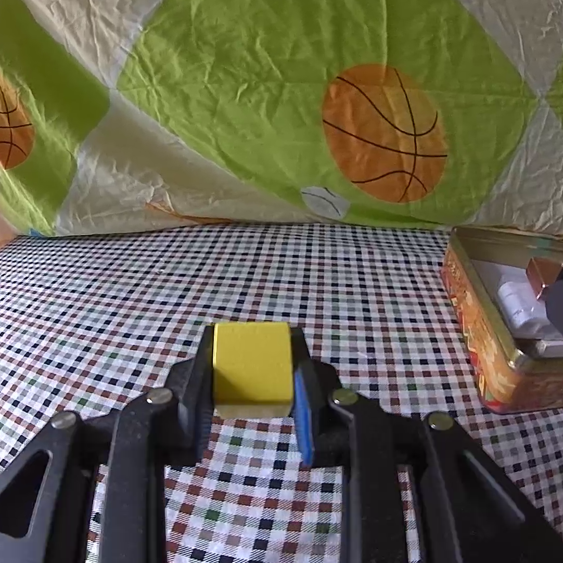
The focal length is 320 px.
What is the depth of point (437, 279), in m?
0.29
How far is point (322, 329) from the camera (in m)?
0.25
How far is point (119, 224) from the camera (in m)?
0.40
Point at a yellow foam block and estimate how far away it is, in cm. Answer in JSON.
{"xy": [251, 355], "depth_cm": 9.4}
